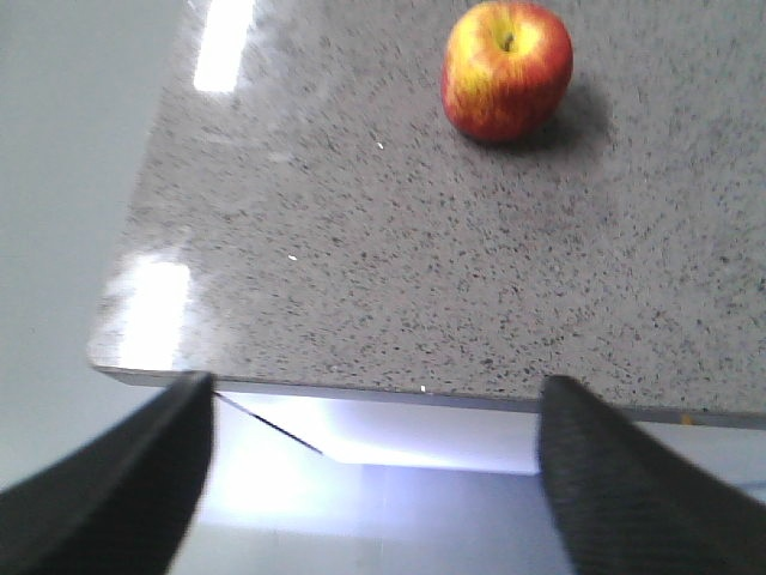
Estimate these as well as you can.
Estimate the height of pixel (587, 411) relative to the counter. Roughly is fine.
8 inches
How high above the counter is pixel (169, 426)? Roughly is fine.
8 inches
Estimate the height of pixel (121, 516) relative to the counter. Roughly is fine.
9 inches
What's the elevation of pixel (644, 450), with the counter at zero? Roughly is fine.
8 inches
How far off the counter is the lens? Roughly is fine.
12 inches
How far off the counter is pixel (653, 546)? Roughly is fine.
9 inches
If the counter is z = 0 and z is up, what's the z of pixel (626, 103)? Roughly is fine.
0 inches
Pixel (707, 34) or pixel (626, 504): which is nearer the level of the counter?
Pixel (707, 34)
